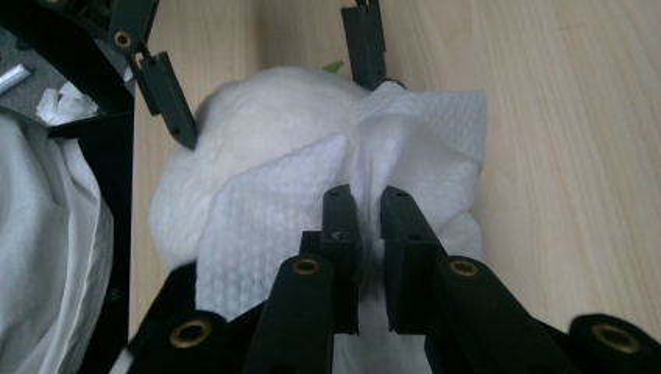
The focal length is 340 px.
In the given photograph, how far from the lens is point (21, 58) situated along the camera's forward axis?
109.0 cm

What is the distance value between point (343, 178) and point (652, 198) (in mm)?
218

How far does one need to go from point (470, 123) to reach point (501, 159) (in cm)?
11.1

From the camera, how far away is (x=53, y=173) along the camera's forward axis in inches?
12.22

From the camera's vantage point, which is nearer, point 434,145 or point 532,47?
point 434,145

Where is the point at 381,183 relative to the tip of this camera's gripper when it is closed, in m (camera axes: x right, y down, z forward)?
(0.007, -0.008, -0.007)

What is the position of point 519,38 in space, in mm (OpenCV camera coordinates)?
(136, -107, 242)

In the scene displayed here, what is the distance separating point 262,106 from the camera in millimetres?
136

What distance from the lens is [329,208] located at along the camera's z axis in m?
0.091

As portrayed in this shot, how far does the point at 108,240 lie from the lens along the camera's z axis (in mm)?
312

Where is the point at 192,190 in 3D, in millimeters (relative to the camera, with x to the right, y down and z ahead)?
(-55, 2, 135)

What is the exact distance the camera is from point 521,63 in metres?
0.237

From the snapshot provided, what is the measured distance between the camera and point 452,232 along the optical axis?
118 mm

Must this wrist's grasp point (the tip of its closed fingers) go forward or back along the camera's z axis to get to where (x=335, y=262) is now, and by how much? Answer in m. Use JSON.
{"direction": "back", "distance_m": 0.037}

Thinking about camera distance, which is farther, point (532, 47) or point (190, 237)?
point (532, 47)

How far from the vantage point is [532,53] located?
238 mm

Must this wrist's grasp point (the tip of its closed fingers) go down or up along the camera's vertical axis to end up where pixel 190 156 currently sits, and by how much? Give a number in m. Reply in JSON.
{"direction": "up", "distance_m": 0.019}

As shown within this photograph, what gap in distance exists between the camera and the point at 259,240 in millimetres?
94

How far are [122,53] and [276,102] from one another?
0.059 m

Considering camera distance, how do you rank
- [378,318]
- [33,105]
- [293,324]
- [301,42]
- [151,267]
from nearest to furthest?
[293,324], [378,318], [151,267], [301,42], [33,105]

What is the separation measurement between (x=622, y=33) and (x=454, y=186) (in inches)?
8.78

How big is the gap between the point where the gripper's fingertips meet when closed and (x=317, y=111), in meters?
0.038

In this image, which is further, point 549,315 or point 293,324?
point 549,315

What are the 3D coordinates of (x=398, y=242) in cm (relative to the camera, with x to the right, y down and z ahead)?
(1.5, 1.3, 7.7)

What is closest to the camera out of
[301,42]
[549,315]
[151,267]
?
[549,315]

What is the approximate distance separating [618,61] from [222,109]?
0.265 meters

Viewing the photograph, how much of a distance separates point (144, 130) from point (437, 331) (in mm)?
249
